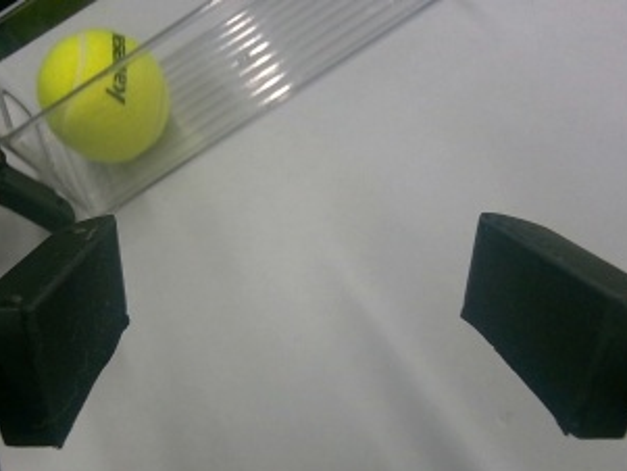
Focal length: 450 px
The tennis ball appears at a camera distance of 223 millimetres.
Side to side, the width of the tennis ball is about 63 millimetres.
